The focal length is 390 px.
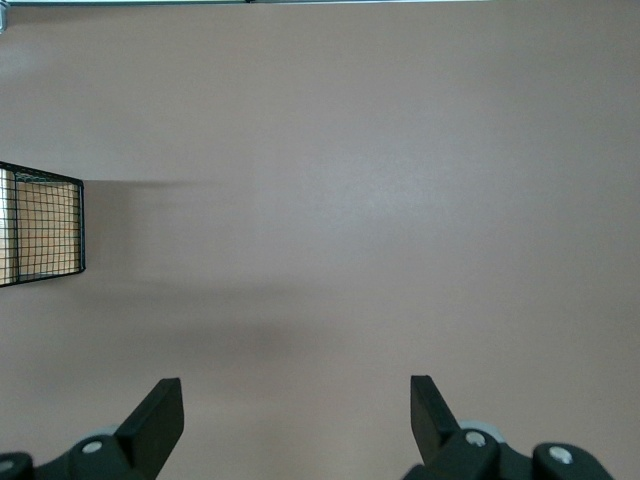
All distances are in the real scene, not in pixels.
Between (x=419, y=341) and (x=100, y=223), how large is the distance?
58.4 centimetres

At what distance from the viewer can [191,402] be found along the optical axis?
0.669 metres

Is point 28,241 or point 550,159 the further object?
point 550,159

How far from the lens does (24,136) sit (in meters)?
0.654

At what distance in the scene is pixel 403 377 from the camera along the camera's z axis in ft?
2.191

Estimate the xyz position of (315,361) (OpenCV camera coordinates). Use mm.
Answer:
(-12, 207, 667)

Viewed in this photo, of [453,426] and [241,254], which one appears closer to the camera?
[453,426]

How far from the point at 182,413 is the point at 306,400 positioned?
1.837 feet

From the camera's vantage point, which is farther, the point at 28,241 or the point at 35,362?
the point at 35,362

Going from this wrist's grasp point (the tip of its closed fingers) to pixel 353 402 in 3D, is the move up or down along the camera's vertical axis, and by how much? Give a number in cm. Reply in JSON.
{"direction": "down", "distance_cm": 21.9}

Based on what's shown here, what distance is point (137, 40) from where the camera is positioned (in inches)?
25.56

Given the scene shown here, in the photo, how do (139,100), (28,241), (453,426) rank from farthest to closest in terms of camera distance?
(139,100) > (28,241) > (453,426)

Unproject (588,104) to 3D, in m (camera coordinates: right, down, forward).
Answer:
(0.452, -0.233, 0.651)

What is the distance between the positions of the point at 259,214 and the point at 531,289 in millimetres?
484

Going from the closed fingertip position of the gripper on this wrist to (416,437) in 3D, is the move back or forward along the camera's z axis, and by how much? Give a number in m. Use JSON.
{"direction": "back", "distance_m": 0.023}

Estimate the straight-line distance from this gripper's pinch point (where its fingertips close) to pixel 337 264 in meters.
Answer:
0.499

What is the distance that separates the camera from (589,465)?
9.1cm

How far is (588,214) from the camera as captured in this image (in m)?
0.658

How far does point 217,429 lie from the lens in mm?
671

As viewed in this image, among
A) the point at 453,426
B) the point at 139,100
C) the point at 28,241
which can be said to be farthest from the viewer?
the point at 139,100

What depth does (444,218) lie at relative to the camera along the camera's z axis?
0.658 m

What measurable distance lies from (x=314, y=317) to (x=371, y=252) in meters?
0.148

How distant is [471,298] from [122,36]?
2.438 feet

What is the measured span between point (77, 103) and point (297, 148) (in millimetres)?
383

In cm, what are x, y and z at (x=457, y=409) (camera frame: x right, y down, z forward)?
(23.5, 29.2, 67.0)

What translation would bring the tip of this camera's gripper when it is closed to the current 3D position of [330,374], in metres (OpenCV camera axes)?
(0.025, 0.170, 0.504)

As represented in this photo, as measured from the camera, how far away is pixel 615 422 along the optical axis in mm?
671
